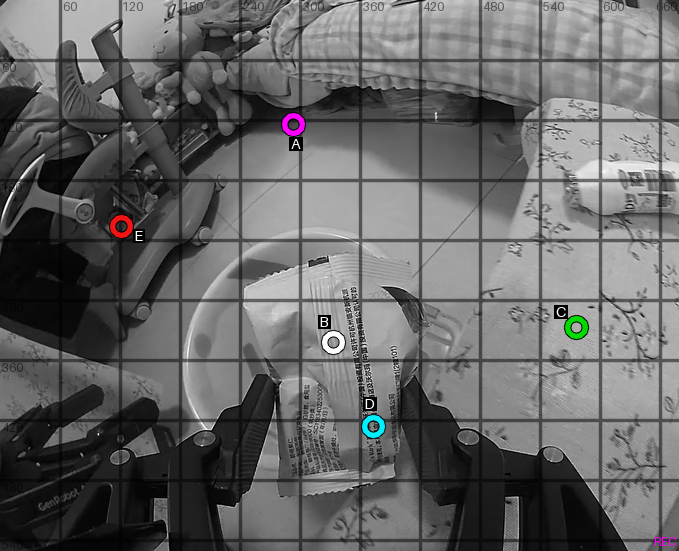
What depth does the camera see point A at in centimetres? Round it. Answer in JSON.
{"result_cm": 117}

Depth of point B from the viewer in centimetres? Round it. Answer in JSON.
{"result_cm": 10}

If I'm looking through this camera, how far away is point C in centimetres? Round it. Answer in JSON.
{"result_cm": 12}

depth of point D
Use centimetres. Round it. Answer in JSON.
{"result_cm": 10}

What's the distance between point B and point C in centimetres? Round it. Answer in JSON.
{"result_cm": 13}

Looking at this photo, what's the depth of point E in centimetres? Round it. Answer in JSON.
{"result_cm": 121}

